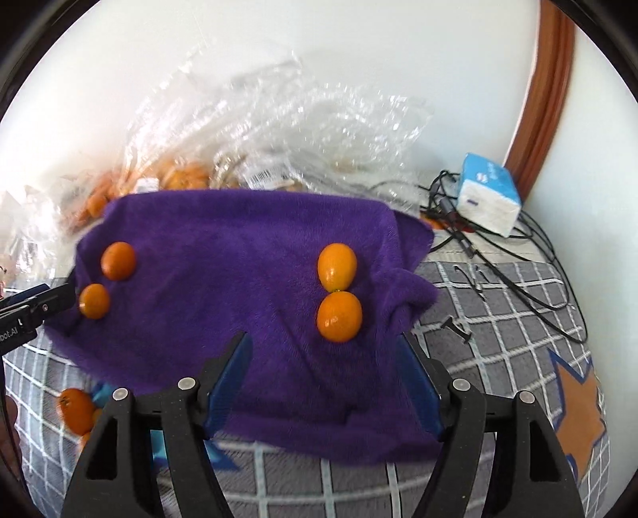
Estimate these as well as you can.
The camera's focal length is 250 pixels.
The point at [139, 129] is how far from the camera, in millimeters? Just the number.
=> 241
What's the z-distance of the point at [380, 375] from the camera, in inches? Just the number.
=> 6.0
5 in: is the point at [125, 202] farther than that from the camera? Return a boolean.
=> true
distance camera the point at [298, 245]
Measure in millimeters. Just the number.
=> 232
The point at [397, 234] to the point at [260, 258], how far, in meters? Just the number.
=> 0.124
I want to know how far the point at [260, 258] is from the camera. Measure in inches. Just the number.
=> 8.7
